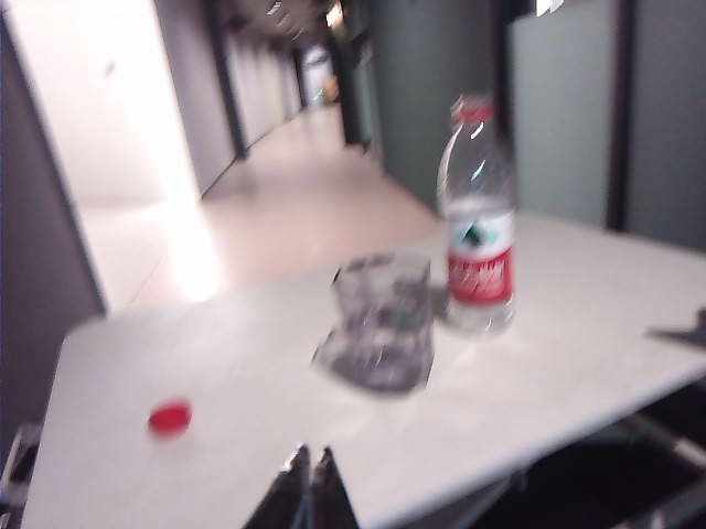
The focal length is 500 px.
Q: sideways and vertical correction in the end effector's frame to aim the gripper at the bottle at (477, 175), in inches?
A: 4.2 to the right and 2.6 down
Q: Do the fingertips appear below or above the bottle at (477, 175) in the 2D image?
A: below
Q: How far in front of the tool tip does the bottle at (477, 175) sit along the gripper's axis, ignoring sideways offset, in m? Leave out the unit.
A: 0.361
